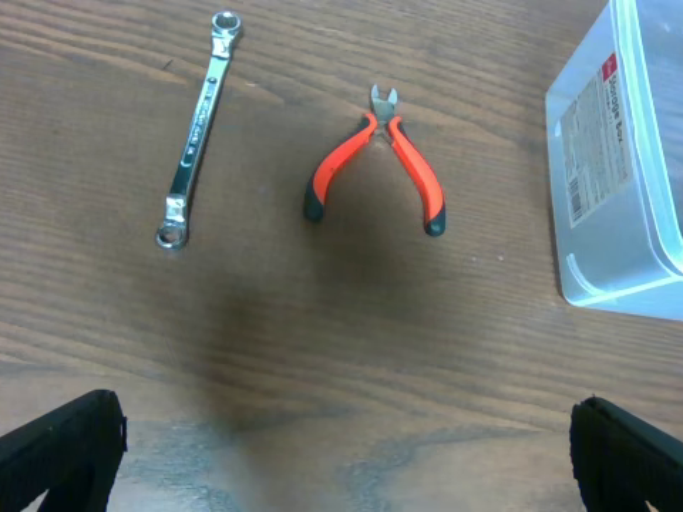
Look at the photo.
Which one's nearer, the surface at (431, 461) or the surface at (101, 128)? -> The surface at (431, 461)
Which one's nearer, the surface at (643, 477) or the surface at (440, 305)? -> The surface at (643, 477)
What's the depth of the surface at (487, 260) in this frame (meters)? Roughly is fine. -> 0.28 metres
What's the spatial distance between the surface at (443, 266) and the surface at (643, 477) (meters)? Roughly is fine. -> 0.21 metres
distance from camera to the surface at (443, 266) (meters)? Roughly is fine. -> 0.28 metres
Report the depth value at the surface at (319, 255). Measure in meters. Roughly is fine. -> 0.27 metres
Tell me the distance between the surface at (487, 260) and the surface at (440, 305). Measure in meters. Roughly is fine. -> 0.04 metres
